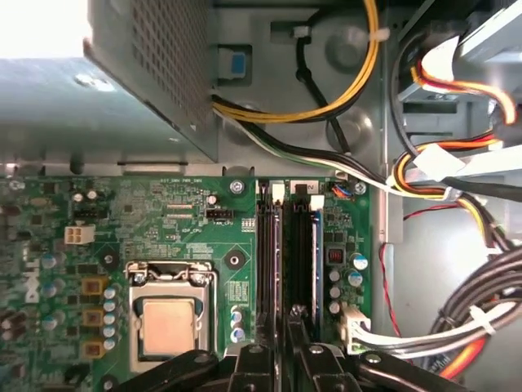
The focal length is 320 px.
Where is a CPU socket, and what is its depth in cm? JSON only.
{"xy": [166, 314], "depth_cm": 18.5}
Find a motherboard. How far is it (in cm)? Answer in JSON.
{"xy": [122, 237], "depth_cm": 19.1}
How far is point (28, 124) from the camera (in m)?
0.101
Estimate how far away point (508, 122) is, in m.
0.116
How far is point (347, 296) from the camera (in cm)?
18.3
